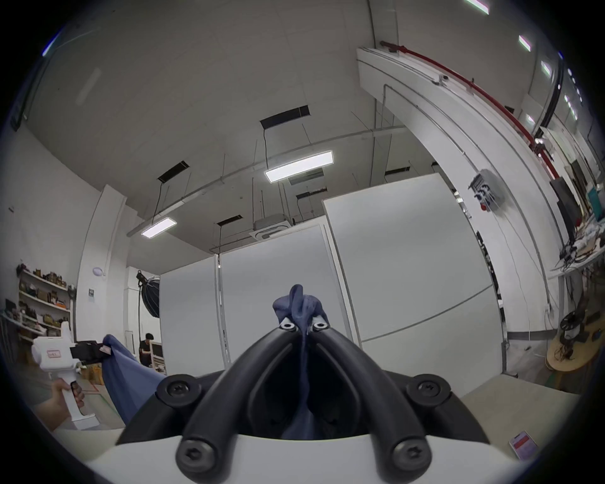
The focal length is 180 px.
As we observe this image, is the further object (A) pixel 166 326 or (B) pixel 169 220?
(B) pixel 169 220

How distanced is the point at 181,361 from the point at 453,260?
8.407 feet

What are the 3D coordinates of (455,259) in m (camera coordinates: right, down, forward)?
(1.146, 0.127, 1.023)

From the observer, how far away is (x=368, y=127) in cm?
437.8

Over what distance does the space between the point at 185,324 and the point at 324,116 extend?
16.770 ft

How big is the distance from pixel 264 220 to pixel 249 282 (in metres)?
3.350

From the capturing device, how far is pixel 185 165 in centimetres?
424.2

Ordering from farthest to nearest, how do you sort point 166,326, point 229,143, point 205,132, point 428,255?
point 229,143
point 205,132
point 166,326
point 428,255

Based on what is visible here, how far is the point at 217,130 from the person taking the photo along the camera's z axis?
11.909ft

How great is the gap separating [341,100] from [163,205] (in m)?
6.684

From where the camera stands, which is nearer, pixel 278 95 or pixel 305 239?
pixel 305 239

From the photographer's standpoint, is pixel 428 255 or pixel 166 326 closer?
pixel 428 255

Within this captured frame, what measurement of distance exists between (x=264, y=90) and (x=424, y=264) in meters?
4.376

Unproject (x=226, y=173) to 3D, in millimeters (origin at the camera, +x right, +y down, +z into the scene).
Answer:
(-2348, -2136, 4952)

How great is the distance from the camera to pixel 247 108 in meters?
3.305

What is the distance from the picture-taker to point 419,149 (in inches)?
205.28

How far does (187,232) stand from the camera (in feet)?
24.005

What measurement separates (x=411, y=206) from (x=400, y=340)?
1.009 metres

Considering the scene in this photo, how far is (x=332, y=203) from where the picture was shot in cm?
143.9

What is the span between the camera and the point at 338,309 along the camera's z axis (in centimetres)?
114.5

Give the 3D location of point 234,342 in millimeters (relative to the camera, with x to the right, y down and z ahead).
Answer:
(-537, 798, 1224)

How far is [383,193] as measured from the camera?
136.3 cm

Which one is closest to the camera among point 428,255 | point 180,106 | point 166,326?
point 428,255
